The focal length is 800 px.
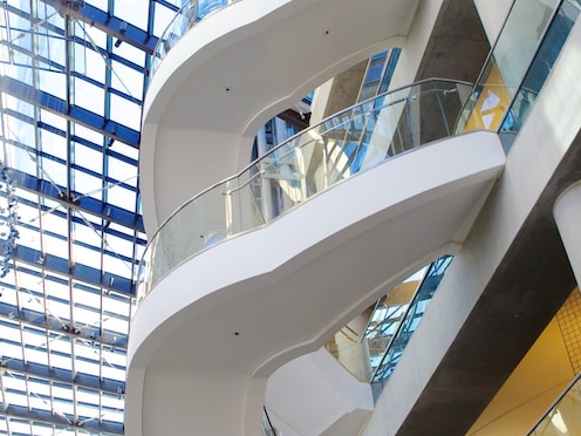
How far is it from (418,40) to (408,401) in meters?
5.03

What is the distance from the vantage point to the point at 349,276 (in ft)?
27.7

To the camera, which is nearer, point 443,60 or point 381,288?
point 381,288

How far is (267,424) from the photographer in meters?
10.5

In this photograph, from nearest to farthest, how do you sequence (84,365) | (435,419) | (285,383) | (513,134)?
(513,134)
(435,419)
(285,383)
(84,365)

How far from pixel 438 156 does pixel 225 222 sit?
2332 millimetres

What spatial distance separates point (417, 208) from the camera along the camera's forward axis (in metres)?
7.90

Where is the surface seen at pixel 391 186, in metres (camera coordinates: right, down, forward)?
(0.97, -0.30, 7.83)

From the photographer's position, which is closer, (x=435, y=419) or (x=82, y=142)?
(x=435, y=419)

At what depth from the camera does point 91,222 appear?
2210cm

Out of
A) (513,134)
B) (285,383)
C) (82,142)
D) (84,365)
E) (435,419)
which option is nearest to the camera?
(513,134)

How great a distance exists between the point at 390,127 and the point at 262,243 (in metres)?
1.74

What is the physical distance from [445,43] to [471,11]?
609mm

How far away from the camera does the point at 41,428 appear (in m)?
30.3

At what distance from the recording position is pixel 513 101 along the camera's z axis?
7697mm

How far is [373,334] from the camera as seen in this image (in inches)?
501

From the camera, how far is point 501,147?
784 cm

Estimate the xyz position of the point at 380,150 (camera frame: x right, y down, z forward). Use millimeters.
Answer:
(896, -673, 8157)

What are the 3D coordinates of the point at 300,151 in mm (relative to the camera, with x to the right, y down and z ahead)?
(102, -701, 8593)

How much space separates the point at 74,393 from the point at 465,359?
2156 centimetres

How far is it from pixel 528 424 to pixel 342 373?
3891 mm

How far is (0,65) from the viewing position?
12.3 m

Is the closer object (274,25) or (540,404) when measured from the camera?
(274,25)
